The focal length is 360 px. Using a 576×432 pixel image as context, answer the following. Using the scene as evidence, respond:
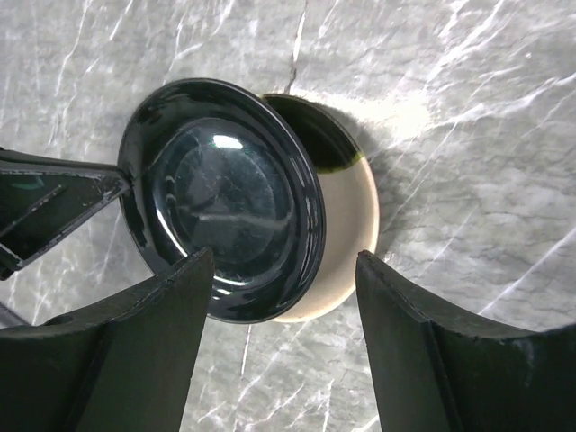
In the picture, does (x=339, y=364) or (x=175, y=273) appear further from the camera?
(x=339, y=364)

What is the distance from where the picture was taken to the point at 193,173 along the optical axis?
0.224m

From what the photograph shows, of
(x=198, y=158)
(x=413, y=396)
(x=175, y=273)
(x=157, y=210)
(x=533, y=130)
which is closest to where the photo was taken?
(x=413, y=396)

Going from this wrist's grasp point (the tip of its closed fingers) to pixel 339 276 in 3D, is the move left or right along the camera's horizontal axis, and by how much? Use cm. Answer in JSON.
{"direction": "right", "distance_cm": 3.4}

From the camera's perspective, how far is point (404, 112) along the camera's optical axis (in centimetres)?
20.9

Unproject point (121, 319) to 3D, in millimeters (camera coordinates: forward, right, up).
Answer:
(75, -37, -23)

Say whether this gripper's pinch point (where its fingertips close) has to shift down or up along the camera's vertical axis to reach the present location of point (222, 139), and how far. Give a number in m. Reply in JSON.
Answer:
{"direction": "up", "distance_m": 0.062}

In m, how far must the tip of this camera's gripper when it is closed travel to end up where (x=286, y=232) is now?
0.049

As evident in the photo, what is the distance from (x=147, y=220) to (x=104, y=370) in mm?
191

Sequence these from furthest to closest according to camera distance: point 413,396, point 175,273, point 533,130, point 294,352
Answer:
point 294,352
point 533,130
point 175,273
point 413,396

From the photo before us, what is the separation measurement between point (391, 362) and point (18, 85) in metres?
0.493

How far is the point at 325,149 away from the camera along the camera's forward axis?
0.709 ft

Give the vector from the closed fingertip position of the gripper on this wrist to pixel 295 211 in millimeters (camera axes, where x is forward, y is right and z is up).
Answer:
(41, 6, 20)

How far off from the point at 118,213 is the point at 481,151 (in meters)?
0.320

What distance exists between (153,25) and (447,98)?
0.242 meters

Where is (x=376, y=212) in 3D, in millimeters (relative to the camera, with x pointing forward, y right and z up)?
(207, 48, 1)

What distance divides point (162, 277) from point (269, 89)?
0.178 meters

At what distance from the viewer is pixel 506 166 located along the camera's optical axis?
7.43 inches

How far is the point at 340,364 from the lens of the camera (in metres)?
0.254

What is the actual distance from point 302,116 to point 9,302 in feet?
1.723

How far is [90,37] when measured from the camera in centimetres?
32.9

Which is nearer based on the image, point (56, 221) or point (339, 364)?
point (56, 221)

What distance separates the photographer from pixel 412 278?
0.726ft

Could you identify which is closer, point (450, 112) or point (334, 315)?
point (450, 112)

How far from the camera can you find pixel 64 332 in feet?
0.200

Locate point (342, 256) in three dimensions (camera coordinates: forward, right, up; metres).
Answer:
(0.223, 0.030, -0.026)

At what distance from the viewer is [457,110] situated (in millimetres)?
196
